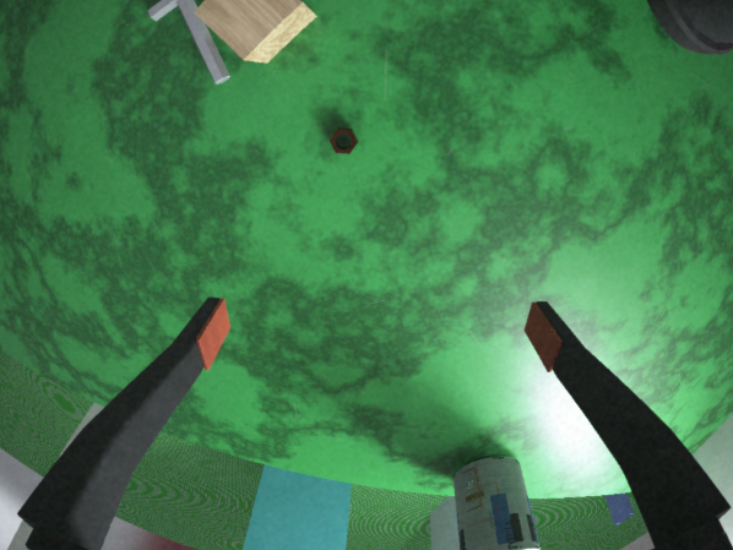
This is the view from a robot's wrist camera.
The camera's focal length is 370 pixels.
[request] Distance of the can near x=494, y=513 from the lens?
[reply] About 26.4 cm from the camera.
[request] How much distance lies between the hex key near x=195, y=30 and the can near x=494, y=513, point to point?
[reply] Just about 41.3 cm.
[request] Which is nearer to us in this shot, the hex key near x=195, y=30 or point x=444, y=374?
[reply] Pretty sure it's the hex key near x=195, y=30.
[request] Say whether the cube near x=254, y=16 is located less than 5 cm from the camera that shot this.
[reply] no
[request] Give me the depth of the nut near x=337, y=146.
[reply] Estimated at 18.2 cm.
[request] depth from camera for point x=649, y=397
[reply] Roughly 28.5 cm.
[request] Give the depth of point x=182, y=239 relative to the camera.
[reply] Close to 21.9 cm.
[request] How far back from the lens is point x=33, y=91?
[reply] I'd estimate 16.2 cm.
